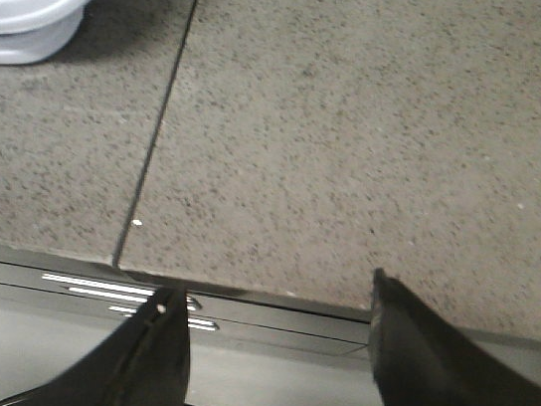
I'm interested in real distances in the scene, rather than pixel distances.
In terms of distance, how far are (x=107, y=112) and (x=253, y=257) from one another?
130 millimetres

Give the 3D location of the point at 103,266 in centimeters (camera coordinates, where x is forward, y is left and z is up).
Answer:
(28.0, 9.4, -3.6)

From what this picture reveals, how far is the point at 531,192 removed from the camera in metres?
0.289

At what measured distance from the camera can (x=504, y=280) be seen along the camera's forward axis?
27.2 cm

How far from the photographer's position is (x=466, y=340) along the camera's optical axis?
87 mm

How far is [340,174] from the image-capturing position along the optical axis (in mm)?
292

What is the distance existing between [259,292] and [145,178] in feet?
0.311

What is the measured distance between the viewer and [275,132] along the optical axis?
11.86 inches

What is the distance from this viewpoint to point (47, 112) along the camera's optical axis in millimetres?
304

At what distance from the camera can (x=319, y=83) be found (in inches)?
12.34

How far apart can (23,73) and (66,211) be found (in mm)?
102

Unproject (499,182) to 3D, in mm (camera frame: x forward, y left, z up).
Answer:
(291, -135, 12)

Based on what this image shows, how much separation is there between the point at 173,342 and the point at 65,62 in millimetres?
271

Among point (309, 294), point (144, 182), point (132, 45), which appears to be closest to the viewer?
point (309, 294)

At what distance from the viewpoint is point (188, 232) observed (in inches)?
11.00

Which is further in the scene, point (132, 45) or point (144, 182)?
point (132, 45)

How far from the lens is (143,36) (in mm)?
324

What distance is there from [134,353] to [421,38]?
30.3 cm

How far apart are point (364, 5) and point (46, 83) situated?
0.712 ft

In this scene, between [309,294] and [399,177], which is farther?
[399,177]

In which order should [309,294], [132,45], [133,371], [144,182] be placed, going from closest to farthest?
1. [133,371]
2. [309,294]
3. [144,182]
4. [132,45]

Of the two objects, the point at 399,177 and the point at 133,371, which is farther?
the point at 399,177

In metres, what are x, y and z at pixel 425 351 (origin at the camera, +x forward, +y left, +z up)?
(0.082, -0.026, -0.024)
